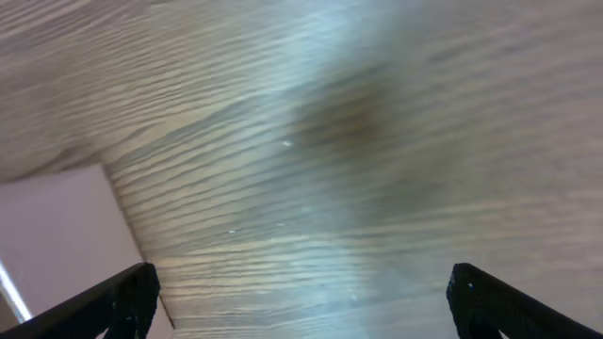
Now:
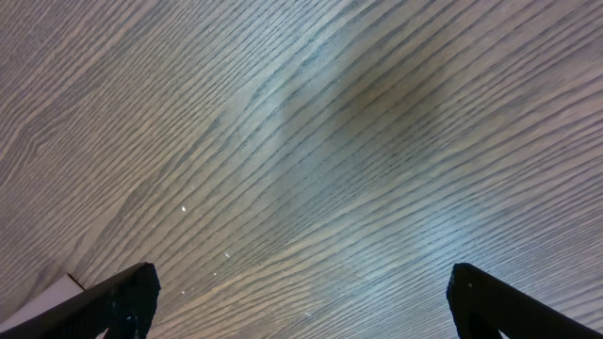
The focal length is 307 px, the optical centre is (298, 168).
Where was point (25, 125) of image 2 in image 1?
out of view
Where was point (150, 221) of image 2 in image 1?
[239, 142]
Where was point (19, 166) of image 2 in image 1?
[112, 16]
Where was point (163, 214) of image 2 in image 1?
[259, 140]
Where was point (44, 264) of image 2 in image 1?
[79, 141]
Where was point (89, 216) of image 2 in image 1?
[167, 108]
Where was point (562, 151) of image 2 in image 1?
out of view
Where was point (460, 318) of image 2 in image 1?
on the gripper
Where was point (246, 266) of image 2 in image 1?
[320, 228]
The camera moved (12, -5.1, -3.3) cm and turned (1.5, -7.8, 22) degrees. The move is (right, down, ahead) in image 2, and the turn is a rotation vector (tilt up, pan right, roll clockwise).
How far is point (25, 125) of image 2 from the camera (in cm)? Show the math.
In image 1: out of view, so can't triangulate
Estimated depth ≈ 26.5 cm
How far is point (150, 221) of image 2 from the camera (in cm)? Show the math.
In image 1: (239, 142)
Lens distortion: small
Without the rotation = (239, 142) rotated by (-1.5, 7.8, -22) degrees = (277, 166)
Parallax in x = 277 − 150 = 127 px
Pixels from centre = 277 − 298 = -21 px
Depth = (focal length × move right − pixels from centre × move ahead) ÷ parallax = (307 × 12 − (-21) × (-3.3)) ÷ 127 = (3684 − 69.3) ÷ 127 = 3614.7 ÷ 127 = 28.5 cm
